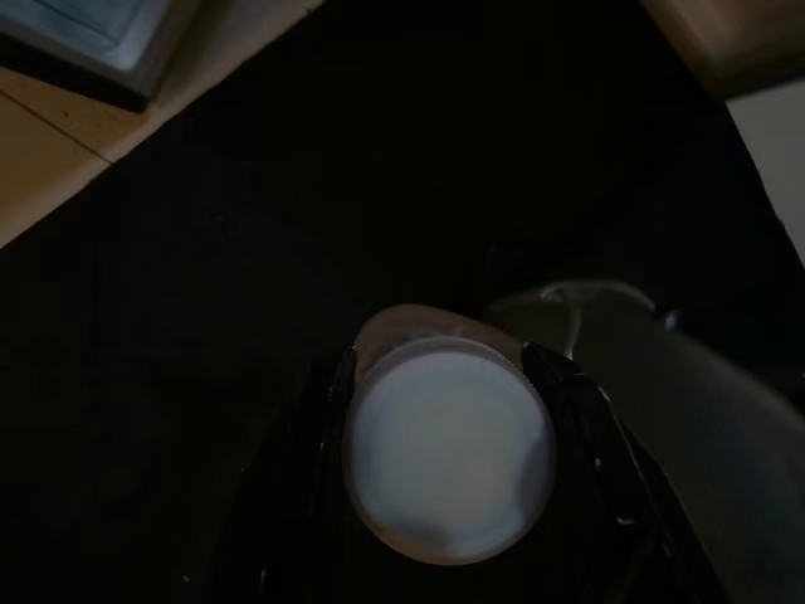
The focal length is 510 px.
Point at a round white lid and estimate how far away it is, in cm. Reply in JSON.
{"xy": [448, 443], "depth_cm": 8.6}
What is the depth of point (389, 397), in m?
0.085
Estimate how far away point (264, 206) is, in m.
0.533
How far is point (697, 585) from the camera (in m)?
0.060
